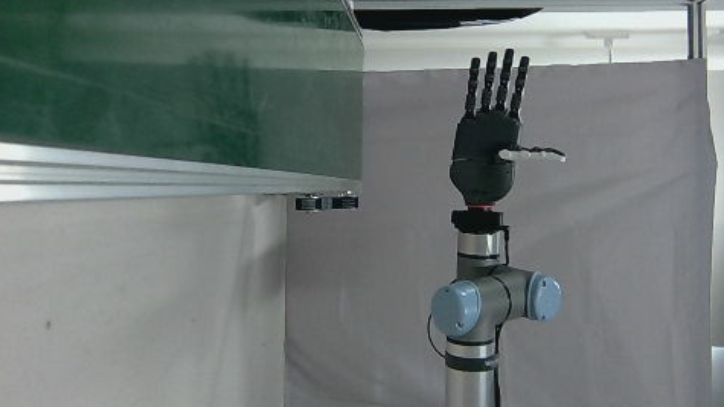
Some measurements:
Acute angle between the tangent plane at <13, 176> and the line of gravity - 76 degrees
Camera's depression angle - 5 degrees
